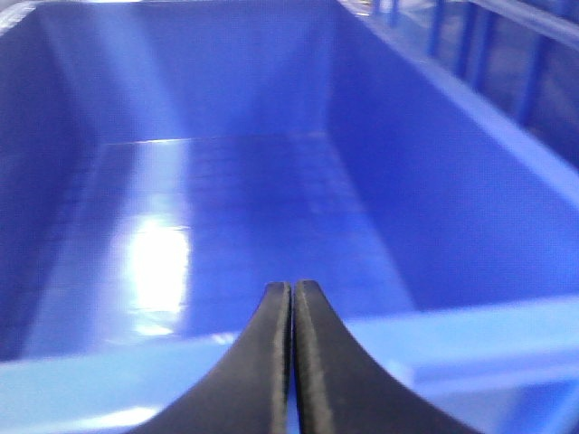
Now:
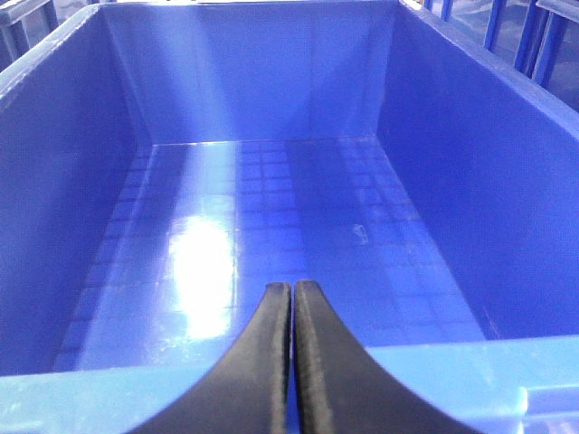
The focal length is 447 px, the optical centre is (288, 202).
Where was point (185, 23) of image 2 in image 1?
[127, 21]
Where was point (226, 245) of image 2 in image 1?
[176, 243]
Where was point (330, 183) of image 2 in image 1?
[279, 179]
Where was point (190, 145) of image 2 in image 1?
[139, 143]
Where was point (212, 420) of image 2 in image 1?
on the gripper
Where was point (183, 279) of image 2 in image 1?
[130, 279]
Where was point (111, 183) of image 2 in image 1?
[54, 185]
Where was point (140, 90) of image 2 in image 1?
[83, 89]
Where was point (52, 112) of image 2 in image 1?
out of view
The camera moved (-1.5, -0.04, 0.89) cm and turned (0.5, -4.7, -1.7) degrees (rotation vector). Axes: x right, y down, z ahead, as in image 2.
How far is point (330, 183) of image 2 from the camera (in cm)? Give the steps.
Match in image 1: (279, 179)
Lens distortion: small
Corrected for the turn = (279, 179) rotated by (-0.5, 4.7, 1.7) degrees = (316, 183)
Shift in x = 316 − 330 = -14 px
Pixels from centre = 316 − 288 = 28 px
Depth = (focal length × move right − pixels from centre × move ahead) / shift = (447 × (-1.5) − 28 × 0.89) / (-14) = (-670.5 − 24.92) / (-14) = -695.42 / (-14) = 49.7 cm
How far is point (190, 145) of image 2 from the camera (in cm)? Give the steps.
Match in image 1: (139, 143)
Lens distortion: small
Corrected for the turn = (139, 143) rotated by (-0.5, 4.7, 1.7) degrees = (181, 145)
Shift in x = 181 − 190 = -9 px, too small to triangulate
Depth by eye ≈ 57.9 cm
